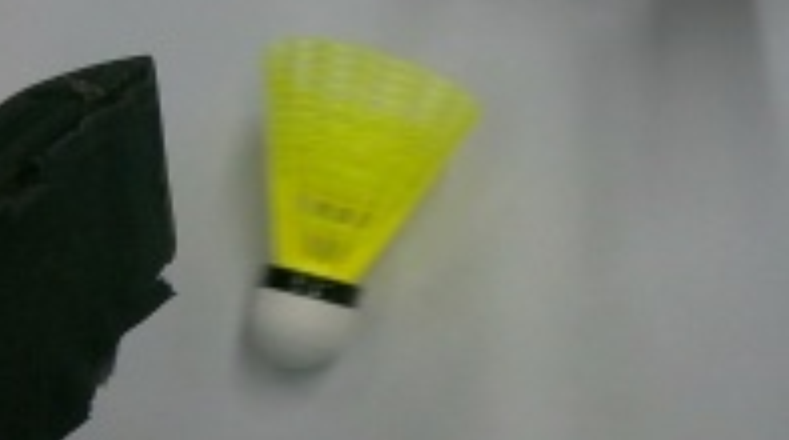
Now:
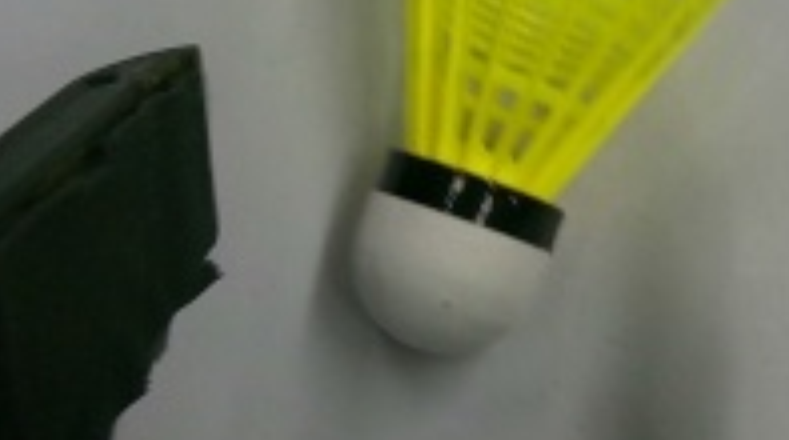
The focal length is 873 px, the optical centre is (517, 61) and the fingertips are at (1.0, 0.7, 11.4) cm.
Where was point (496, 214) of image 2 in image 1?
[325, 292]
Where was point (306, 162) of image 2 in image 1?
[233, 278]
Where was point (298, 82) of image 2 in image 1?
[226, 233]
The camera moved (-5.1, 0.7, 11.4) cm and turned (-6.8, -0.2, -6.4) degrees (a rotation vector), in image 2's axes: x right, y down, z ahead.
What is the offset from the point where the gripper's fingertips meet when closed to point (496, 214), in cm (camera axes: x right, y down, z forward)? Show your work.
Match in image 1: (325, 292)
Lens distortion: small
With the camera's turn undone = (325, 292) rotated by (6.8, 0.2, 6.4) degrees = (314, 162)
Shift in x = 314 - 496 = -182 px
Pixels from centre = 314 - 517 = -203 px
Depth = (focal length * move right - pixels from centre * move ahead) / shift = (873 * (-5.1) - (-203) * 11.4) / (-182) = (-4452.3 - (-2314.2)) / (-182) = -2138.1 / (-182) = 11.7 cm
Right of the camera = (x - centre x) * depth / focal length = (496 - 517) * 11.7 / 873 = -0.3 cm
Down from the camera = (y - centre y) * depth / focal length = (214 - 61) * 11.7 / 873 = 2.1 cm
Offset = (right, down, depth) - fingertips = (-0.3, 2.1, 11.7) - (1.0, 0.7, 11.4) = (-1.3, 1.4, 0.3) cm
Between the fingers? maybe
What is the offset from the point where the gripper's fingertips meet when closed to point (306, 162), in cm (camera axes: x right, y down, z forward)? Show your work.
Match in image 1: (233, 278)
Lens distortion: small
With the camera's turn undone = (233, 278) rotated by (6.8, 0.2, 6.4) degrees = (226, 139)
Shift in x = 226 - 306 = -80 px
Pixels from centre = 226 - 517 = -291 px
Depth = (focal length * move right - pixels from centre * move ahead) / shift = (873 * (-5.1) - (-291) * 11.4) / (-80) = (-4452.3 - (-3317.4)) / (-80) = -1134.9 / (-80) = 14.2 cm
Right of the camera = (x - centre x) * depth / focal length = (306 - 517) * 14.2 / 873 = -3.4 cm
Down from the camera = (y - centre y) * depth / focal length = (162 - 61) * 14.2 / 873 = 1.6 cm
Offset = (right, down, depth) - fingertips = (-3.4, 1.6, 14.2) - (1.0, 0.7, 11.4) = (-4.4, 0.9, 2.8) cm
Between the fingers? no
